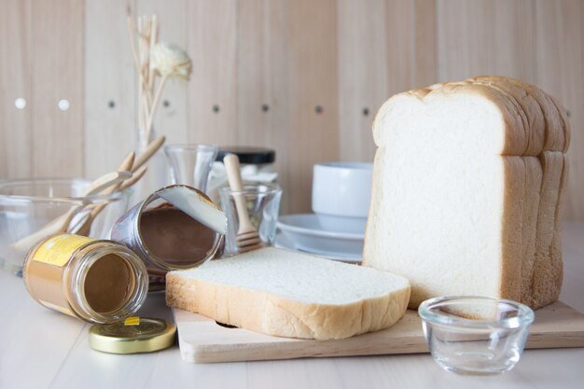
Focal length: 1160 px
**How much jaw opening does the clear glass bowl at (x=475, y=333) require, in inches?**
2 inches

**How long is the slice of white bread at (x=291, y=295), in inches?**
5 inches

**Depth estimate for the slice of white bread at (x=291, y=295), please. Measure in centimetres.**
60 centimetres

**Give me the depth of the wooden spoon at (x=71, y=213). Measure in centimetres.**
73 centimetres

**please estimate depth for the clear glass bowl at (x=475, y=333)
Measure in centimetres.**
56 centimetres

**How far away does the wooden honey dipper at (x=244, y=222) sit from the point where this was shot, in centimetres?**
77 centimetres

